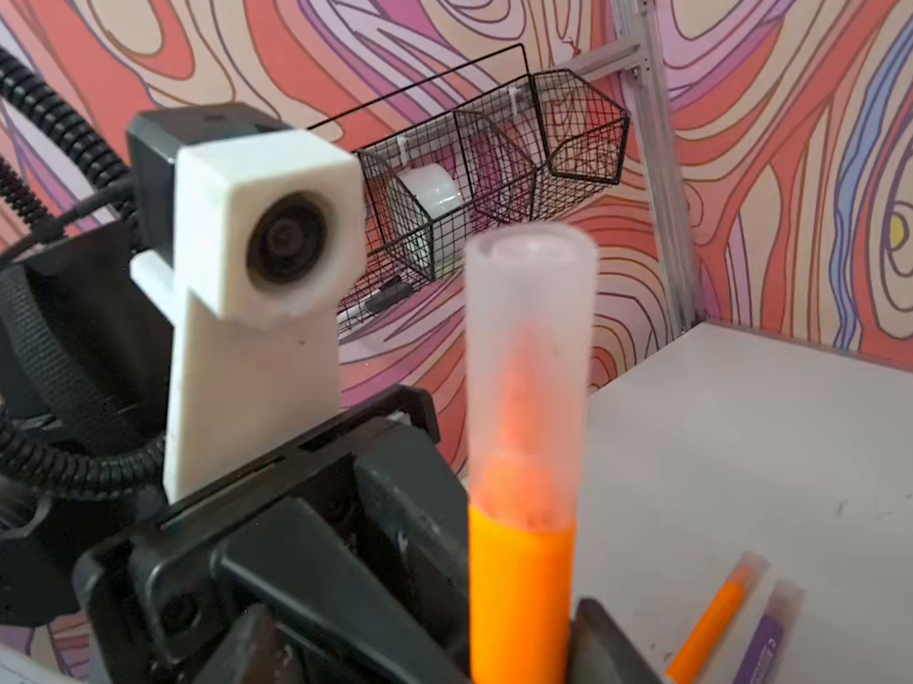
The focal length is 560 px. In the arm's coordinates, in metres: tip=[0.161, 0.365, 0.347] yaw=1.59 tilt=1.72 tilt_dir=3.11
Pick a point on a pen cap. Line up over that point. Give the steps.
Pen cap: at (537, 409)
Where the gripper would land: (415, 657)
Offset right in the picture ≈ 0.031 m
Offset up in the picture ≈ -0.013 m (measured parallel to the ground, though from here the point appears above the landing spot)
Picture right, in the arm's axes = (cos(yaw), sin(yaw)) = (cos(1.59), sin(1.59)) = (-0.019, 1.000)
Picture up, in the arm's axes = (-sin(yaw), cos(yaw)) = (-1.000, -0.019)
Move = offset right * picture right + offset up * picture up = 0.031 * (-0.019, 1.000) + (-0.013) * (-1.000, -0.019) = (0.012, 0.031) m
New position = tip + move = (0.161, 0.365) + (0.012, 0.031) = (0.173, 0.396) m
Distance to move = sqrt(0.012^2 + 0.031^2) = 0.033 m
Lined up already (within 0.02 m)? 0.033 >= 0.02, so no
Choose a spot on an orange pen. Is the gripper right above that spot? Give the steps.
Orange pen: at (515, 332)
Where the gripper would land: (415, 657)
Offset right in the picture ≈ 0.031 m
Offset up in the picture ≈ -0.013 m (measured parallel to the ground, though from here the point appears above the landing spot)
Picture right, in the arm's axes = (cos(yaw), sin(yaw)) = (cos(1.59), sin(1.59)) = (-0.019, 1.000)
Picture up, in the arm's axes = (-sin(yaw), cos(yaw)) = (-1.000, -0.019)
Move = offset right * picture right + offset up * picture up = 0.031 * (-0.019, 1.000) + (-0.013) * (-1.000, -0.019) = (0.012, 0.031) m
New position = tip + move = (0.161, 0.365) + (0.012, 0.031) = (0.173, 0.396) m
Distance to move = sqrt(0.012^2 + 0.031^2) = 0.033 m
Lined up (within 0.02 m)? 0.033 >= 0.02, so no
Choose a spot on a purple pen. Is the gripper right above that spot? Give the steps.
Purple pen: at (761, 655)
Where the gripper would land: (415, 657)
Offset right in the picture ≈ 0.149 m
Offset up in the picture ≈ 0.226 m
Picture right, in the arm's axes = (cos(yaw), sin(yaw)) = (cos(1.59), sin(1.59)) = (-0.019, 1.000)
Picture up, in the arm's axes = (-sin(yaw), cos(yaw)) = (-1.000, -0.019)
Move = offset right * picture right + offset up * picture up = 0.149 * (-0.019, 1.000) + 0.226 * (-1.000, -0.019) = (-0.229, 0.145) m
New position = tip + move = (0.161, 0.365) + (-0.229, 0.145) = (-0.068, 0.510) m
Distance to move = sqrt((-0.229)^2 + 0.145^2) = 0.271 m
Lined up (within 0.02 m)? 0.271 >= 0.02, so no
